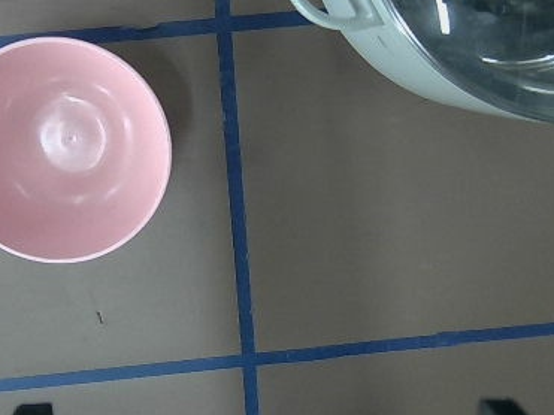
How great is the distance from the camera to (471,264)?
507mm

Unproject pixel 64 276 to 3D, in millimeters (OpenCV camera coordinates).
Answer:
(-146, 48, 469)

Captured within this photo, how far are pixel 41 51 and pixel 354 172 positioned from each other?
22.0 cm

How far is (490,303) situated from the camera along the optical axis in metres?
0.52

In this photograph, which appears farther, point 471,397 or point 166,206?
point 471,397

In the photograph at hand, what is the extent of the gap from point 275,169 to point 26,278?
0.614 feet

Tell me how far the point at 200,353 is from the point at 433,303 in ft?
0.56

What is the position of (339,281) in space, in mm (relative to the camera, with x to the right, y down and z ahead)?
(43, 52, 497)

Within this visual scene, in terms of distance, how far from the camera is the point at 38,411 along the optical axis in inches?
5.52

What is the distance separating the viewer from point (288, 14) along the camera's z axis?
44.1 centimetres

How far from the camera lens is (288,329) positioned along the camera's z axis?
50.2cm

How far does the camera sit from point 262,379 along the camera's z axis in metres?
0.51

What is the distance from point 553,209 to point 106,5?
0.34 meters

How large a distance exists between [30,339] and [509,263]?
1.125 ft

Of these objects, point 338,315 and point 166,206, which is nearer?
point 166,206

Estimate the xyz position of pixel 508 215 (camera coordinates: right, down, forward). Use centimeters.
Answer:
(16.0, 0.5, 50.1)

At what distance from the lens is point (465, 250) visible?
50.3 cm

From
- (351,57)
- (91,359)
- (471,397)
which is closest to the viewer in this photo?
(351,57)

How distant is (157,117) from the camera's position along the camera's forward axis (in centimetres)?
40.0

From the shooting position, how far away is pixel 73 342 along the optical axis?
48.3 cm

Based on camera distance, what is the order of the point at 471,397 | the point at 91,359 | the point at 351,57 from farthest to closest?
the point at 471,397 → the point at 91,359 → the point at 351,57

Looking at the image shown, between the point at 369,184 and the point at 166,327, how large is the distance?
17.4 centimetres
